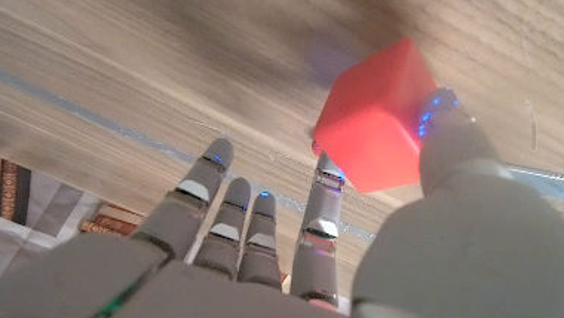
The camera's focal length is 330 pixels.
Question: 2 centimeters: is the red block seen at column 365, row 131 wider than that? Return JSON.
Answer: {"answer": true}

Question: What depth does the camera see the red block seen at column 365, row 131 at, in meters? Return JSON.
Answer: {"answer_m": 0.128}

